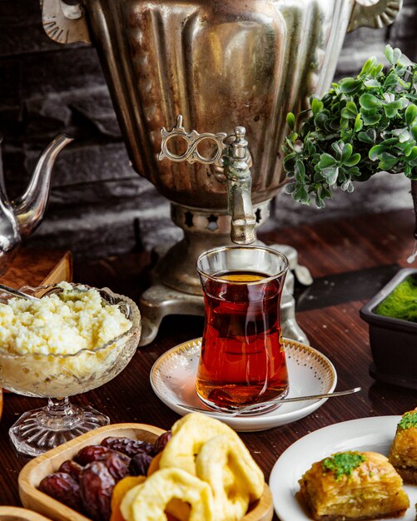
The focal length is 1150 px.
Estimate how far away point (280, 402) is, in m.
0.682
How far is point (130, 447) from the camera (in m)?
0.611
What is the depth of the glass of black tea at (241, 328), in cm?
68.4
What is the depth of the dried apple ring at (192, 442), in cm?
57.5
